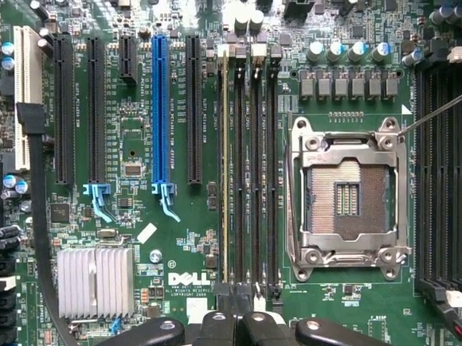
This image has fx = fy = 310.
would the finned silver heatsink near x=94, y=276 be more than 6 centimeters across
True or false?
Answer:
false
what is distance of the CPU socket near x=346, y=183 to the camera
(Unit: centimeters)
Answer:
about 19.4 centimeters
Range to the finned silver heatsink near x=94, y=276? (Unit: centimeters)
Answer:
about 19.3 centimeters
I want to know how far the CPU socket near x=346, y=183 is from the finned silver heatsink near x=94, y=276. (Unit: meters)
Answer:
about 0.166 meters
